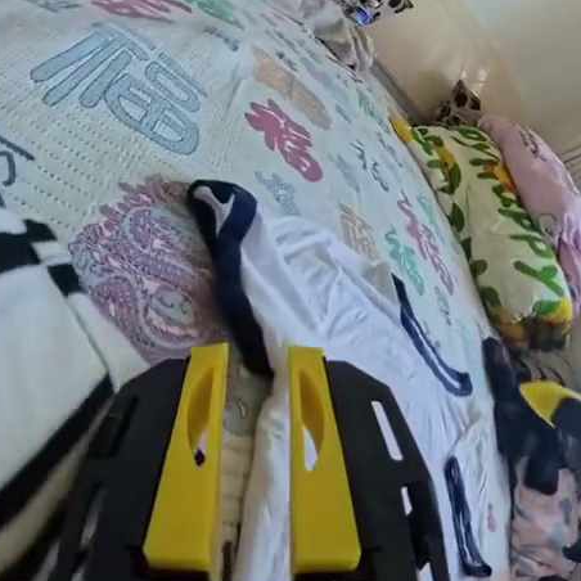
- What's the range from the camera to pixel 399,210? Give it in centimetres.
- Somewhere near 64.9 cm.
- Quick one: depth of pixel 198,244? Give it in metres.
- About 0.243 m from the camera.
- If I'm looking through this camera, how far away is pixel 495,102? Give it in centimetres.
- About 160.7 cm from the camera.
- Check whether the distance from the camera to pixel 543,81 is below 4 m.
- yes
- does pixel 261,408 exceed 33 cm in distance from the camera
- no
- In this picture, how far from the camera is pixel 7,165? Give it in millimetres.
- Depth: 156 mm.
